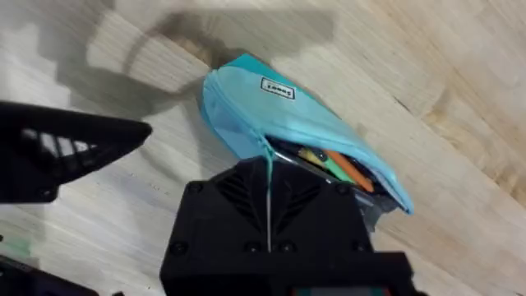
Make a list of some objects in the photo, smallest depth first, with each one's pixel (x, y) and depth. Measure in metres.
- green pen: [329, 163]; 0.280 m
- orange pen: [343, 163]; 0.287 m

